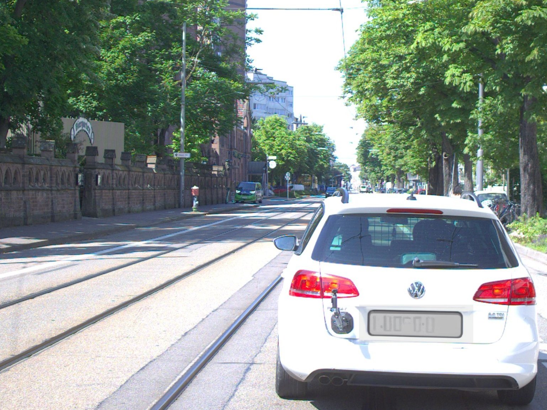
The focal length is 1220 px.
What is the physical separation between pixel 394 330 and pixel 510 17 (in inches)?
846

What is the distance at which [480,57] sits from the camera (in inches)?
1451

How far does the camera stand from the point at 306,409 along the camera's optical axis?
25.3 feet

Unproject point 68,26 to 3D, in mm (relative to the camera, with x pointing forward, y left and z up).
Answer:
(47725, 8009, 6969)

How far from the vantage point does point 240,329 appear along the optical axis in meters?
13.0

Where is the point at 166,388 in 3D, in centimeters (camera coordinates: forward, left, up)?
(907, 79, -135)

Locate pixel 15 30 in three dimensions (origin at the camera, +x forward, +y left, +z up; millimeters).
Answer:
(38797, 8226, 5539)

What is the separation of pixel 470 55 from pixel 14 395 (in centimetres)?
3371

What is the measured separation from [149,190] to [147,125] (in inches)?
775

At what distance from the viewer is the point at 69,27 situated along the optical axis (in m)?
45.4

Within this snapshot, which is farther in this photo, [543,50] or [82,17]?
[82,17]

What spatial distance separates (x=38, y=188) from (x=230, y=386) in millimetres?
31591

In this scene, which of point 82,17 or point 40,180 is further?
point 82,17

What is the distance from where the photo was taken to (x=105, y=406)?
8.29m

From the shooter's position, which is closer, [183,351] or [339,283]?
[339,283]

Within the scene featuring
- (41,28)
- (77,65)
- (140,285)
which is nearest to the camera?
(140,285)

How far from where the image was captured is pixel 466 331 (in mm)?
7108

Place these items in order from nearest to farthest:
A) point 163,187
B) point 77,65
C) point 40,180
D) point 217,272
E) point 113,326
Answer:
point 113,326 < point 217,272 < point 40,180 < point 77,65 < point 163,187

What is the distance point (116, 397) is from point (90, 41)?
36.9 m

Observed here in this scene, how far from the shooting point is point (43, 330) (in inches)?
492

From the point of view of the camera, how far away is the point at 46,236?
3410 cm

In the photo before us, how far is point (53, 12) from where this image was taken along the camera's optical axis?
45687mm

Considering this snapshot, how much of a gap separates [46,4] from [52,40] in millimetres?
2162
